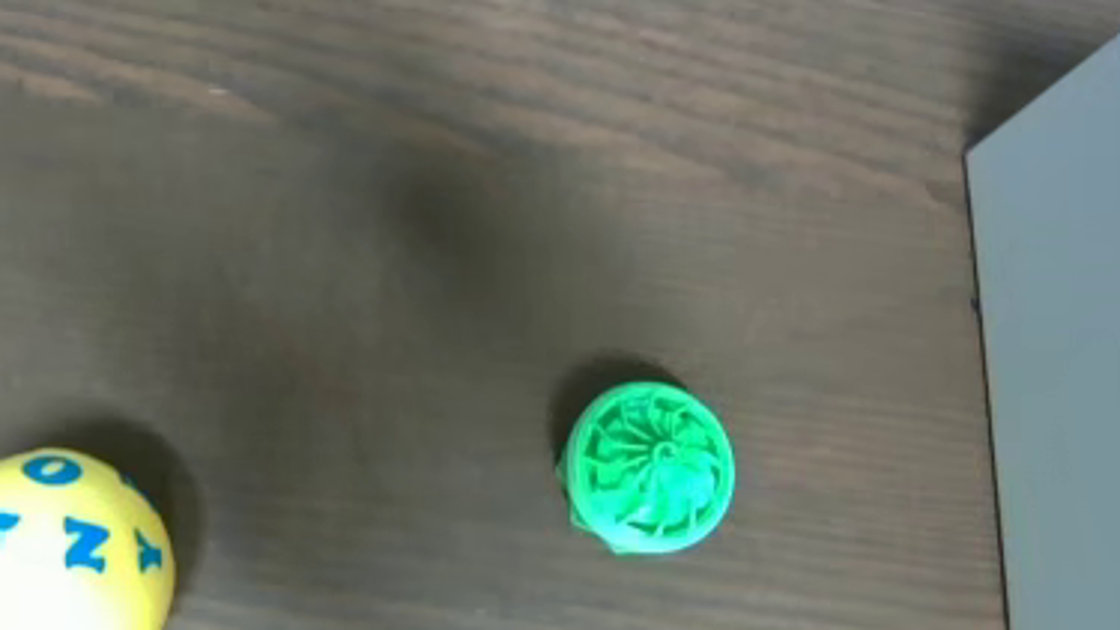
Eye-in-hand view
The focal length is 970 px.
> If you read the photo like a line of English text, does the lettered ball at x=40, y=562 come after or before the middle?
before
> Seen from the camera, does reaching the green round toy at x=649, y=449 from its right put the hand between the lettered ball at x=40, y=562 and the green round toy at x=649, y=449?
no
